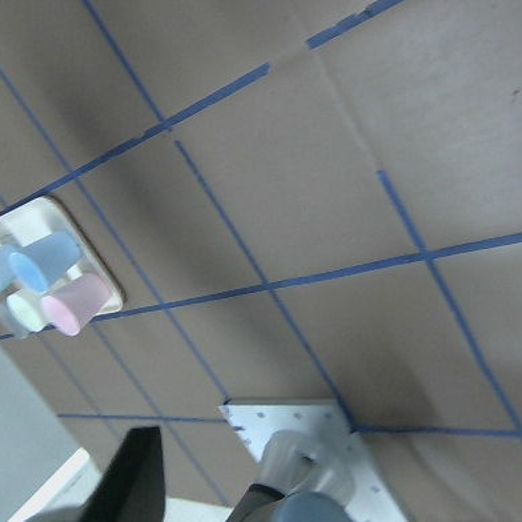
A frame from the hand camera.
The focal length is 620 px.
- how wide would u say the cup at (69,306) is
Report lengths in cm.
= 6.6
- Longest visible extent of the cup at (69,306) (cm)?
= 9.9
